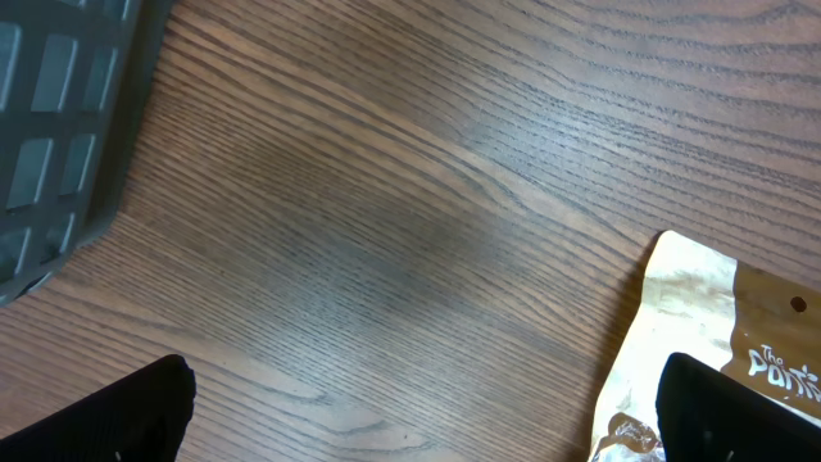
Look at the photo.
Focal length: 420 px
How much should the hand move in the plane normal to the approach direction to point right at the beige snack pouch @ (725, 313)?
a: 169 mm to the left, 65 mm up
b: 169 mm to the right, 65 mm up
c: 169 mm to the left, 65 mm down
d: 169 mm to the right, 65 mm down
d
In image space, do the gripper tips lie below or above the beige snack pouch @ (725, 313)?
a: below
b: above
a
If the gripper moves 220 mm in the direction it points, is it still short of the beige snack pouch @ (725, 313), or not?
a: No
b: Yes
a
